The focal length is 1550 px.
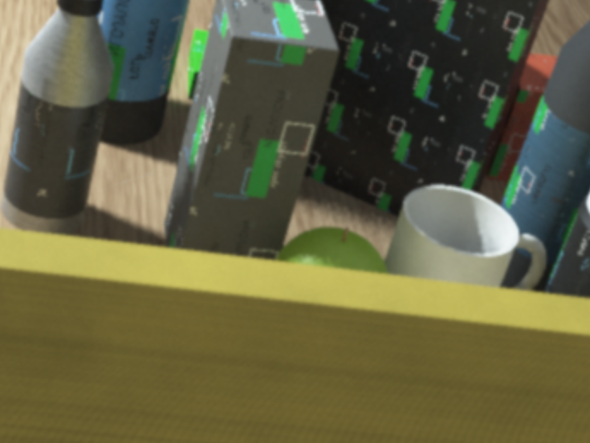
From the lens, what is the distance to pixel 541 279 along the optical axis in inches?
44.83

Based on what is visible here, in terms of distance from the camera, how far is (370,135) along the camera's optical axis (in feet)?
3.894

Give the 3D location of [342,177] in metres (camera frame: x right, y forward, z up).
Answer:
(0.037, 1.213, 0.035)

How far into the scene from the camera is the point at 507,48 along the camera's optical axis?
1.111m

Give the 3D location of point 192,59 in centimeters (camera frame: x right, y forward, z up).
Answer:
(-8.6, 130.2, 13.6)

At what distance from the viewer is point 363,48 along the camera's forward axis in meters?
1.156

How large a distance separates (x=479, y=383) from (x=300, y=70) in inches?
19.76

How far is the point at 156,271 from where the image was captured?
1.566 ft

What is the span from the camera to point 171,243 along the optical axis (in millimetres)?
1088

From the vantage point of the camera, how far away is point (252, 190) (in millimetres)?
1036

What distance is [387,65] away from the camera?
1.155m

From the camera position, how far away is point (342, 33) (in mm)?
1157

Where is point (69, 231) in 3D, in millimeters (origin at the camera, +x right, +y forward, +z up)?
(-159, 1089, -7)
